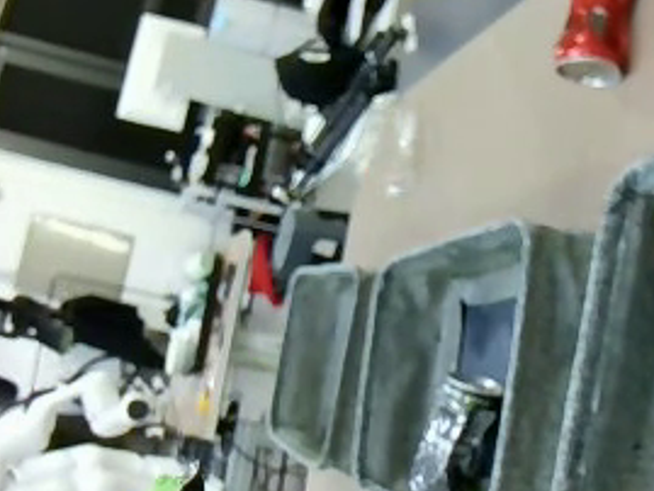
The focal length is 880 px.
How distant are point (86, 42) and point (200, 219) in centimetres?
133.8

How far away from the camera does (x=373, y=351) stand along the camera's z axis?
2.726 feet

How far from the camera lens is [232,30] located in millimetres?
4866

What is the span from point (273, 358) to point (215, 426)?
0.422 metres

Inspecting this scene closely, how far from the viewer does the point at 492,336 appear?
76.5 centimetres

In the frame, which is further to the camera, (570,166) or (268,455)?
(268,455)

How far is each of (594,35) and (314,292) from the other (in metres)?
0.623

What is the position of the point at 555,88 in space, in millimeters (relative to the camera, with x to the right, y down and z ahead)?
(202, -140, 766)

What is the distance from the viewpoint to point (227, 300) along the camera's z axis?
2705 millimetres

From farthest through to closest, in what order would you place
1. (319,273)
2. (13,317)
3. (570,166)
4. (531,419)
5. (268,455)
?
(268,455)
(319,273)
(13,317)
(570,166)
(531,419)

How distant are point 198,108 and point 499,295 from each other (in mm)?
4812

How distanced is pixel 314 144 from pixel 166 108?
9.861 feet

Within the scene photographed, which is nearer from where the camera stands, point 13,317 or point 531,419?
point 531,419

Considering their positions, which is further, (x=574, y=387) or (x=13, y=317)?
(x=13, y=317)

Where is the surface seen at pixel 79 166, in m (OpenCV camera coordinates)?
(-1.545, -0.486, 5.385)

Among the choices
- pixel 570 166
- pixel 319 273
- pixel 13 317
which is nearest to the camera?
pixel 570 166

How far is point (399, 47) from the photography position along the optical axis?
190.4 cm

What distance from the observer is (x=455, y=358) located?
2.677 ft

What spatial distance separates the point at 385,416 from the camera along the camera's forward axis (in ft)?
2.704

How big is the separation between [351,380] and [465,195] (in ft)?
0.732

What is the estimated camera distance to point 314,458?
0.977m

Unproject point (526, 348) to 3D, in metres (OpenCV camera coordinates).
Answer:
(0.129, 0.068, 0.567)

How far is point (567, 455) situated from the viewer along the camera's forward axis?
0.476m
